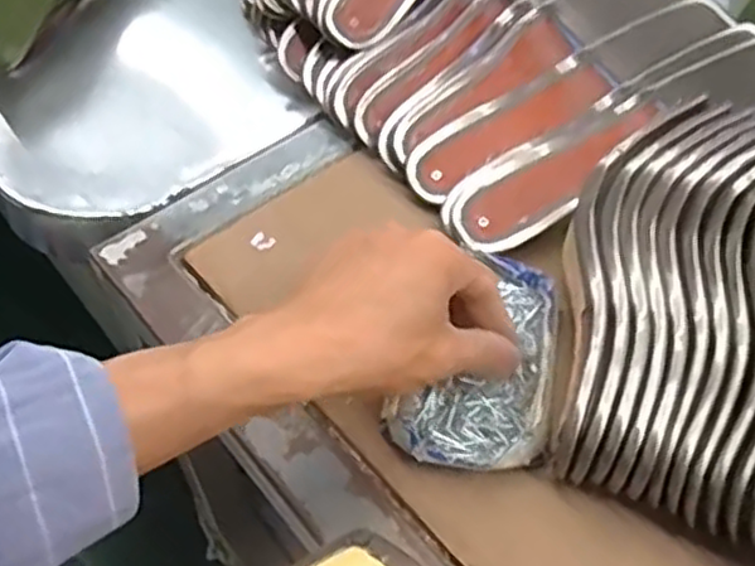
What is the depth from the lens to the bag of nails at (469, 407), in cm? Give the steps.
Edges: (482, 256), (482, 472)
Real size across the line of sight ≈ 11.1 cm
Apparent size = 472 − 256 = 216 px
Focal length ≈ 820 px
Depth = focal length × real size ÷ apparent size = 820 × 11.1 ÷ 216 = 42.1 cm
